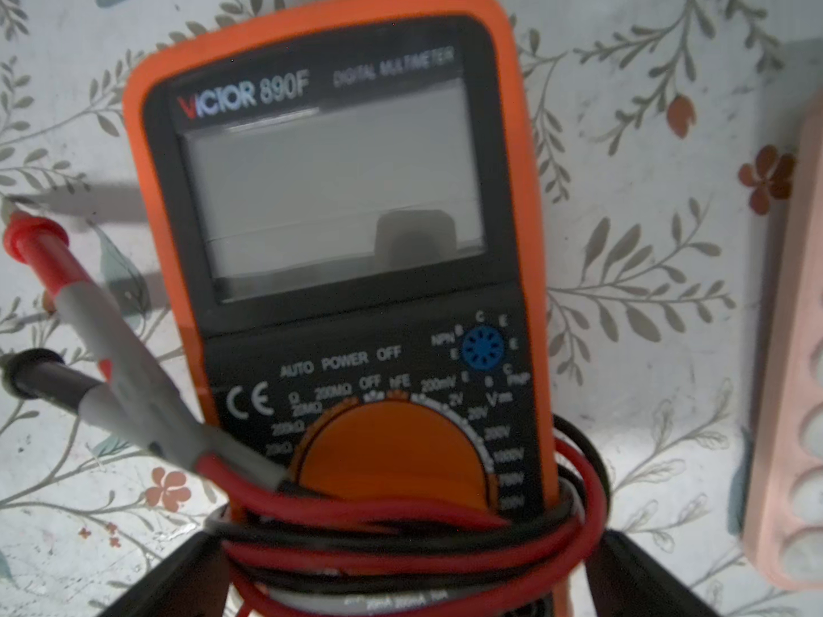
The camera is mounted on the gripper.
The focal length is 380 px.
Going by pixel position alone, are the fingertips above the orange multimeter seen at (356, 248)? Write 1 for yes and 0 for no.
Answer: 0
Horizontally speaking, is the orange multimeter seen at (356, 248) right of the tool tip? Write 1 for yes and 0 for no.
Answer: 0
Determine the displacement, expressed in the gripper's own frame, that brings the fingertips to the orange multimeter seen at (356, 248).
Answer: left 1.2 cm, up 6.8 cm, forward 1.4 cm
